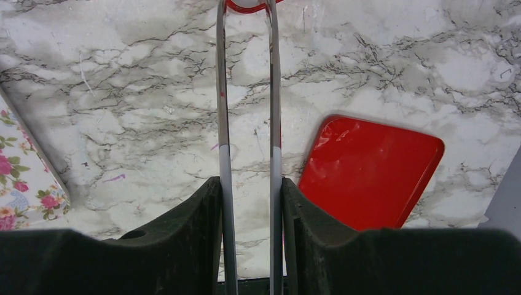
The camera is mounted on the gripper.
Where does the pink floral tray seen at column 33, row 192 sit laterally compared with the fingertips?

25.2 centimeters left, roughly.

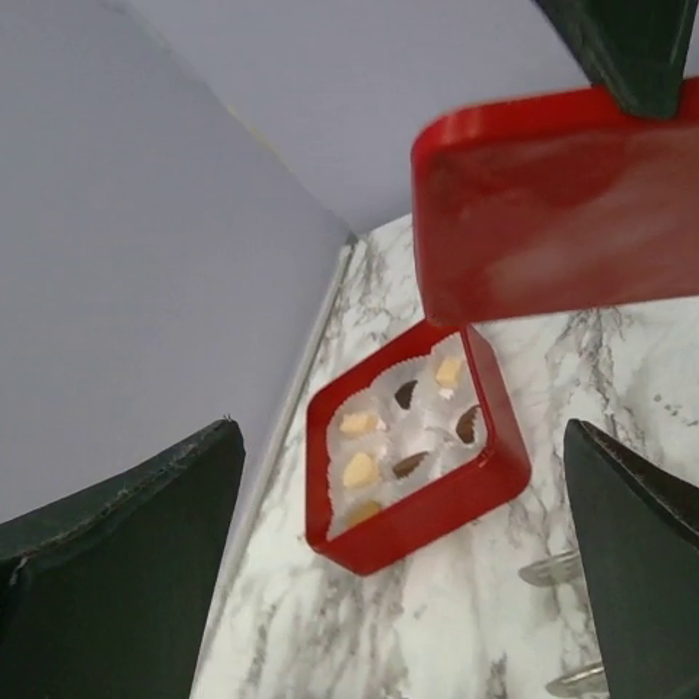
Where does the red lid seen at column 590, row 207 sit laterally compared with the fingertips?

6.2 centimeters right, roughly.

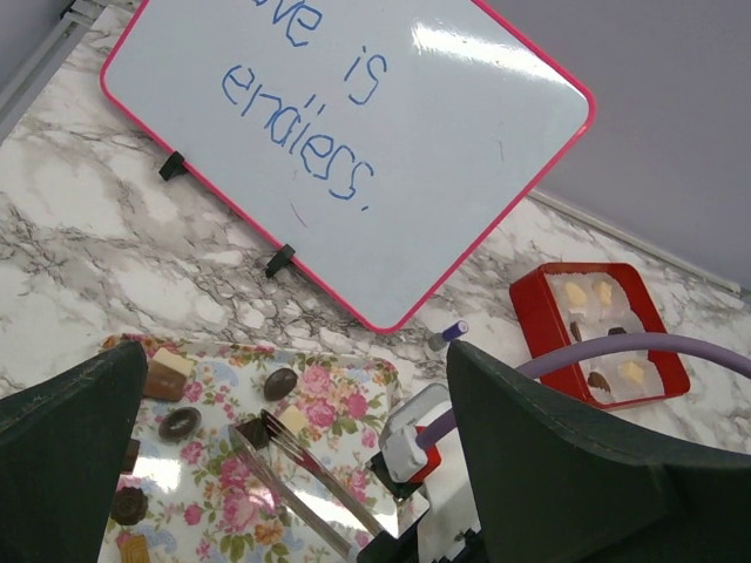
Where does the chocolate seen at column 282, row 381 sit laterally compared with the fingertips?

2.6 centimeters left, roughly.

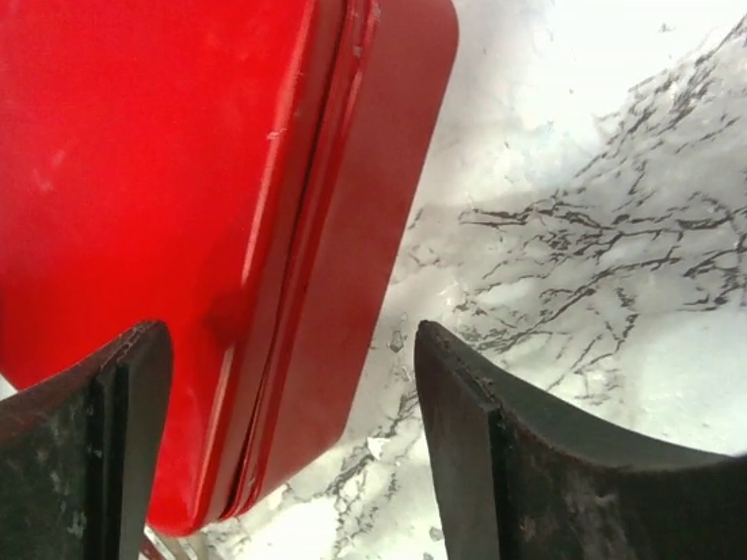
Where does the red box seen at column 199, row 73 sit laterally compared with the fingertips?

2.3 centimeters left, roughly.

